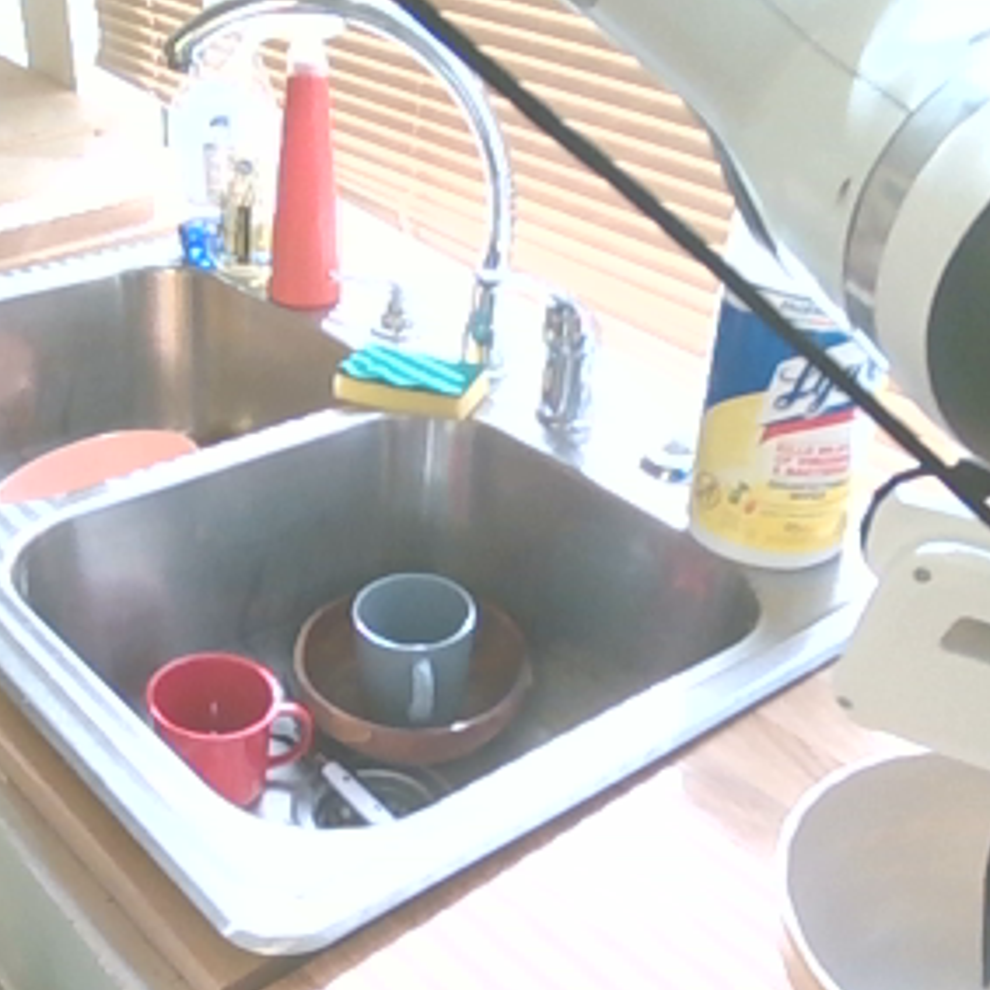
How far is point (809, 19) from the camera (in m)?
0.356
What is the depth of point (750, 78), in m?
0.365
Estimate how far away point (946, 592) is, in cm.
41.2
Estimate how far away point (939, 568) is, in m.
0.410
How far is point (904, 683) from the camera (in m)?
0.435
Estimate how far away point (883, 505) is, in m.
0.425
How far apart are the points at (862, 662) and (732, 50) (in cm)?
19.0
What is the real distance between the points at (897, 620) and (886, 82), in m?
0.165
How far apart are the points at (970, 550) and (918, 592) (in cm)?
2.1
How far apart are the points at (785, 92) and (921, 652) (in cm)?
17.3
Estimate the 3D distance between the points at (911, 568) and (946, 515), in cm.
1.9
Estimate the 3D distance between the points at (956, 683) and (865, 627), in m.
0.032
